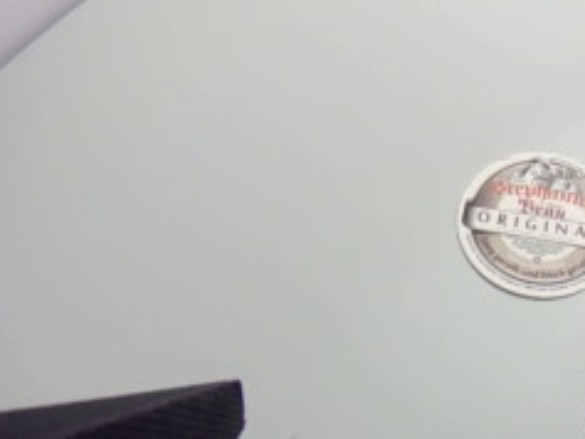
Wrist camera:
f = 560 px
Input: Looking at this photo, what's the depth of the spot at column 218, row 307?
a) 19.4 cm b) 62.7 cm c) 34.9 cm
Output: c)
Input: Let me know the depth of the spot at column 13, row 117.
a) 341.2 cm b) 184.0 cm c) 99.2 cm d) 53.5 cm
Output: d)
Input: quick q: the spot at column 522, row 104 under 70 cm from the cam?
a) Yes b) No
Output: a)
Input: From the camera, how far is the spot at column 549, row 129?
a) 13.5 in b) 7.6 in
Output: a)
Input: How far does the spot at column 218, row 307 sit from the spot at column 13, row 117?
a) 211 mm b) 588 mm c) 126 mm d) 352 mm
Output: d)
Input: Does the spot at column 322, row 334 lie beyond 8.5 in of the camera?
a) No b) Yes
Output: b)
